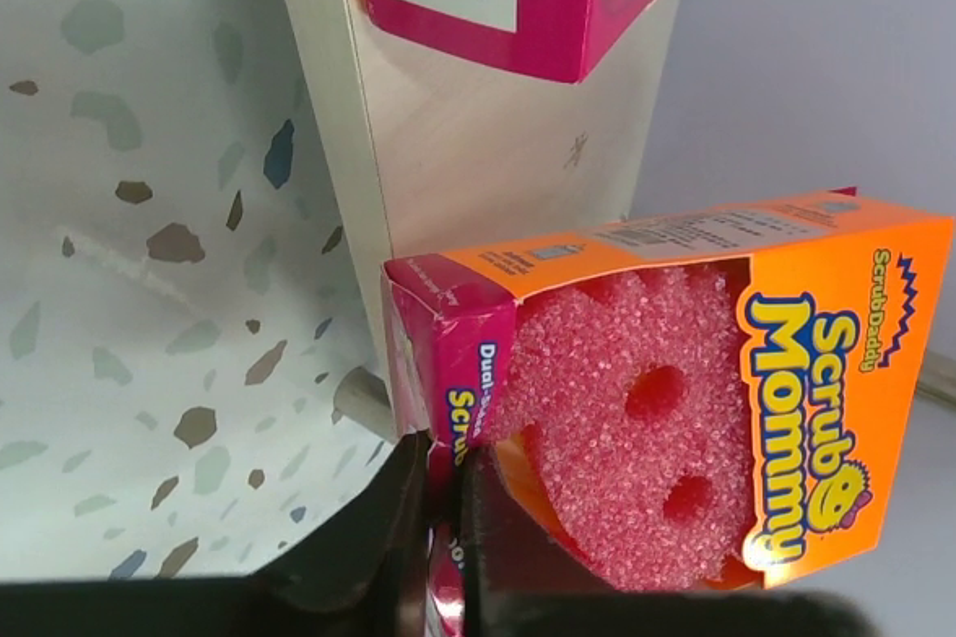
Q: Given the gripper's current pointing direction, how far ahead of the fingertips is the magenta pack seen at column 527, row 13, in m? Digits only.
A: 0.017
Q: Sighting down the gripper, is the magenta pack seen at column 527, row 13 within 0.05 m of that line? True or false?
A: False.
Q: my fingertips and the sponge pack seen at column 693, row 379, less than 0.14 m apart? True or false?
A: True.
